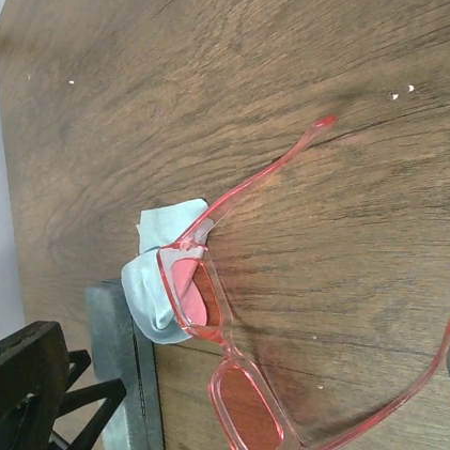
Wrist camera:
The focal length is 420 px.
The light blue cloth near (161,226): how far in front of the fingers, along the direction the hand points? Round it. About 22cm along the axis.
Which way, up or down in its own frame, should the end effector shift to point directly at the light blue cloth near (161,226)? Go down.
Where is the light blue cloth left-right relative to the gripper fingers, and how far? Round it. It comes to 8cm to the left.
